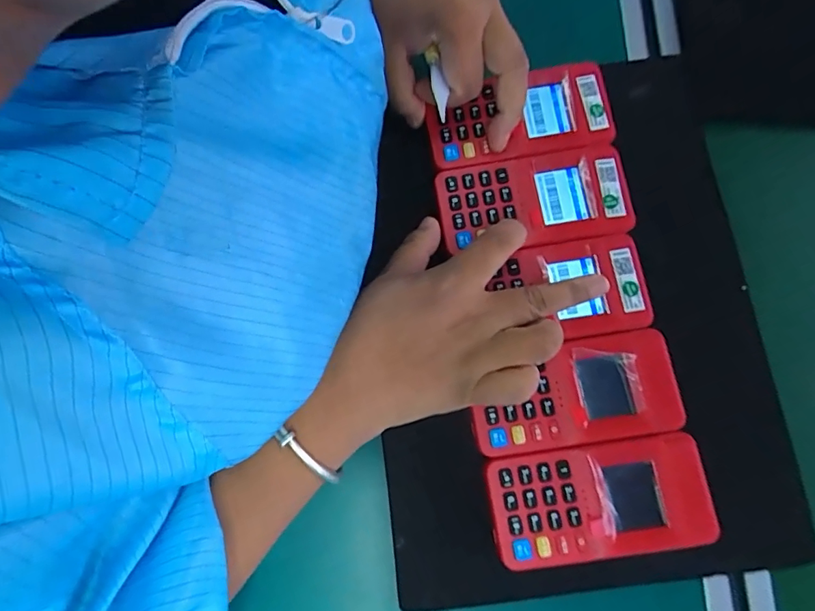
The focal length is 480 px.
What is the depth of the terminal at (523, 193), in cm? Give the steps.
Endpoints: (439, 216), (628, 186)
Actual size ≈ 12.5 cm
Size in pixels = √((628 − 439)² + (216 − 186)²) = 191 px
Distance from the camera = focal length × actual size / size in pixels = 480 × 12.5 / 191 = 31.4 cm
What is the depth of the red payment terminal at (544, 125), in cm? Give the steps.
Endpoints: (427, 129), (608, 100)
Actual size ≈ 12.4 cm
Size in pixels = √((608 − 427)² + (129 − 100)²) = 183 px
Distance from the camera = focal length × actual size / size in pixels = 480 × 12.4 / 183 = 32.5 cm
